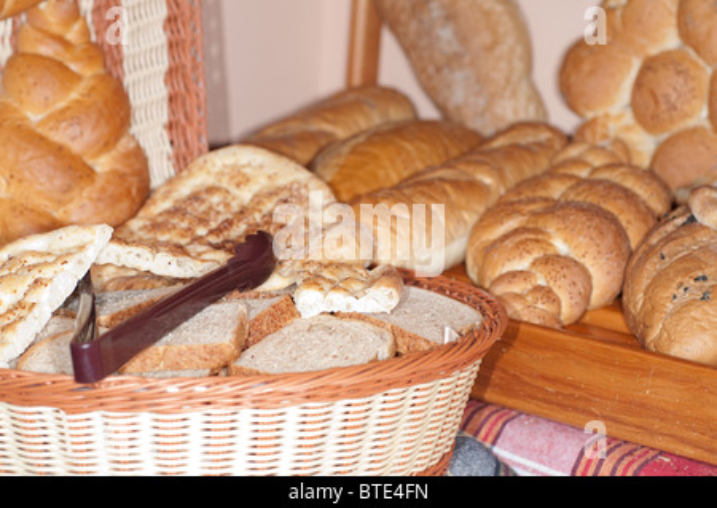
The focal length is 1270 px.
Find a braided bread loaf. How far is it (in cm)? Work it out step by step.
Position in the image: (566, 236)
Opposite edges: (493, 293), (649, 171)
Size in the image = sqrt((649 - 493)**2 + (293 - 171)**2) = 198 px
Actual size ~ 18.9 cm
Depth = focal length * actual size / size in the image = 1270 * 18.9 / 198 = 121.2 cm
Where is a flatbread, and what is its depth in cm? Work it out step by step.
Position in the image: (212, 212)
Opposite edges: (97, 263), (305, 168)
Size in the image = sqrt((305 - 97)**2 + (263 - 168)**2) = 229 px
Actual size ~ 21.2 cm
Depth = focal length * actual size / size in the image = 1270 * 21.2 / 229 = 117.6 cm
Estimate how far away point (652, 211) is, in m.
1.281
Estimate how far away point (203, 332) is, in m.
0.981
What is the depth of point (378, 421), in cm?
95.2
